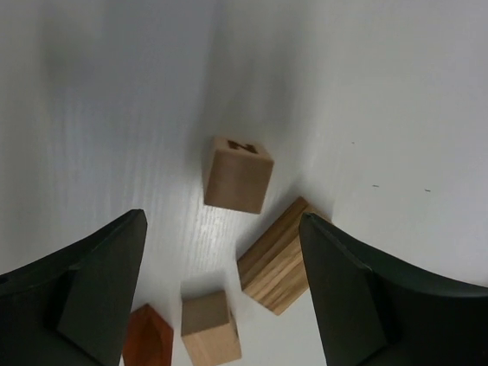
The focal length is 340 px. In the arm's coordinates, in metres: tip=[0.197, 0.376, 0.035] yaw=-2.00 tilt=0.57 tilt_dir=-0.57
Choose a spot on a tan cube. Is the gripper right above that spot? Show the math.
Tan cube: at (240, 165)
Going straight down, the gripper lands at: (216, 205)
Offset right in the image ~ 0.011 m
Offset up in the image ~ 0.021 m
Image right, in the arm's axes = (cos(yaw), sin(yaw)) = (cos(-2.00), sin(-2.00)) = (-0.416, -0.909)
Image up, in the arm's axes = (-sin(yaw), cos(yaw)) = (0.909, -0.416)
Move = offset right * image right + offset up * image up = 0.011 * (-0.416, -0.909) + 0.021 * (0.909, -0.416) = (0.015, -0.019) m
Target = tip + move = (0.197, 0.376) + (0.015, -0.019) = (0.212, 0.357) m
Distance to move = sqrt(0.015**2 + (-0.019)**2) = 0.024 m
Lined up (within 0.02 m)? 0.024 >= 0.02, so no
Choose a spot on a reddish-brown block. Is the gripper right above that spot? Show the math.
Reddish-brown block: at (149, 342)
Going straight down, the gripper lands at: (216, 205)
Offset right in the image ~ -0.042 m
Offset up in the image ~ -0.094 m
Image right, in the arm's axes = (cos(yaw), sin(yaw)) = (cos(-2.00), sin(-2.00)) = (-0.416, -0.909)
Image up, in the arm's axes = (-sin(yaw), cos(yaw)) = (0.909, -0.416)
Move = offset right * image right + offset up * image up = -0.042 * (-0.416, -0.909) + (-0.094) * (0.909, -0.416) = (-0.068, 0.077) m
Target = tip + move = (0.197, 0.376) + (-0.068, 0.077) = (0.129, 0.453) m
Distance to move = sqrt((-0.068)**2 + 0.077**2) = 0.103 m
Lined up (within 0.02 m)? 0.103 >= 0.02, so no
